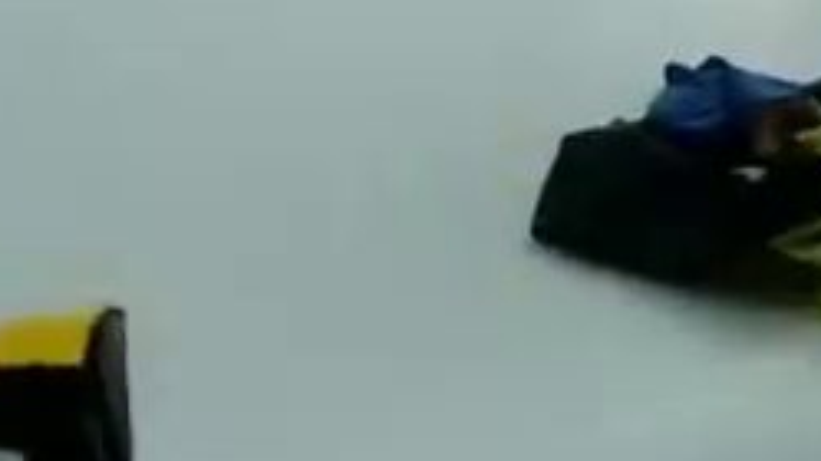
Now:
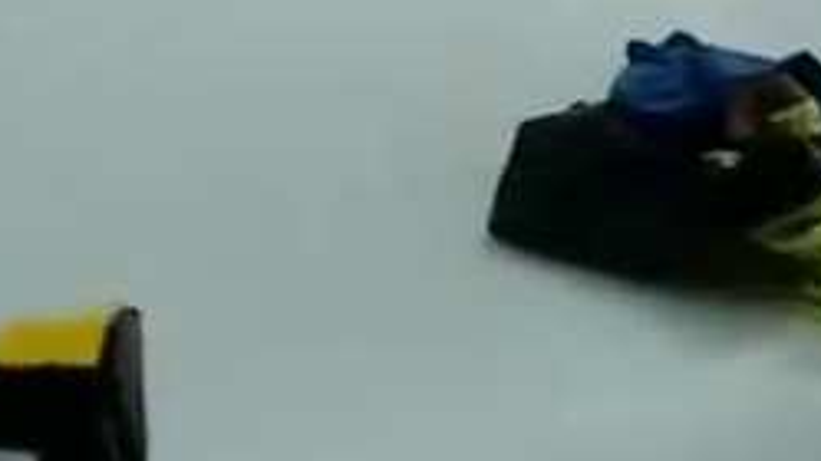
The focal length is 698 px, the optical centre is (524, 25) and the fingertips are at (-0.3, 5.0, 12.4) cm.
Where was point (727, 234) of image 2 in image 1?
[753, 244]
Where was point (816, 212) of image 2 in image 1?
out of view
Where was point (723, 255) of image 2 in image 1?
[751, 263]
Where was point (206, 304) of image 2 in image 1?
[226, 307]
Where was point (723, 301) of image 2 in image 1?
[747, 305]
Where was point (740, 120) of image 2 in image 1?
[767, 138]
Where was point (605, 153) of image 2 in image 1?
[643, 166]
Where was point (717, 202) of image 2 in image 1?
[744, 214]
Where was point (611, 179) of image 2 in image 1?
[649, 190]
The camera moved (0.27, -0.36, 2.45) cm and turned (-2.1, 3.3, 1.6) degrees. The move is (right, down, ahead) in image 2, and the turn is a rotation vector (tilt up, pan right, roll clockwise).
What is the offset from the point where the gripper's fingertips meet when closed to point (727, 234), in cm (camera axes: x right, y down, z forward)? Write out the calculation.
Same point in image 1: (753, 244)
Lens distortion: too large to triangulate
Depth ≈ 30.1 cm
Right of the camera ≈ 9.4 cm
Down from the camera ≈ 9.6 cm
From the fingertips = (right, down, depth) − fingertips = (9.4, 9.6, 30.1) − (-0.3, 5.0, 12.4) = (9.7, 4.6, 17.7) cm
Would the fingertips close on that exact spot? no
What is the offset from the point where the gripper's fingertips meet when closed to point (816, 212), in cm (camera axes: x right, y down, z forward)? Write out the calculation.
Same point in image 1: out of view, so can't triangulate
Depth ≈ 28.2 cm
Right of the camera ≈ 12.9 cm
Down from the camera ≈ 8.3 cm
From the fingertips = (right, down, depth) − fingertips = (12.9, 8.3, 28.2) − (-0.3, 5.0, 12.4) = (13.2, 3.3, 15.8) cm
Would the fingertips close on that exact spot? no
